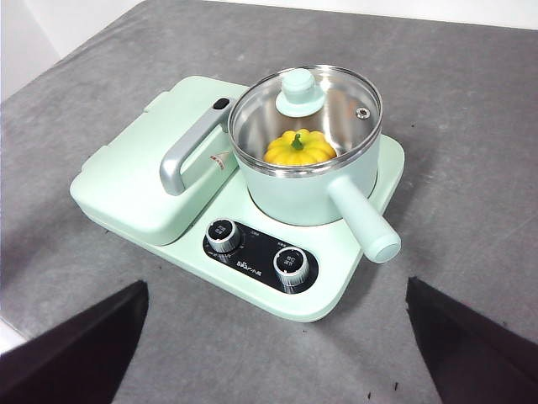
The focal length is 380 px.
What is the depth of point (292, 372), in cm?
37.0
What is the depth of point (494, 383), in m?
0.080
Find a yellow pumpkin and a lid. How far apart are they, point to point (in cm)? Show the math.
Yellow pumpkin: pixel (299, 147), depth ≈ 39.6 cm
Lid: pixel (329, 100), depth ≈ 37.8 cm
Gap across the image ≈ 5.3 cm
Depth gap = 39.6 - 37.8 = 1.8 cm
Distance = √(gap across the image² + depth gap²) = √(5.3² + 1.8²) = 5.6 cm
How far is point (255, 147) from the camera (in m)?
0.396
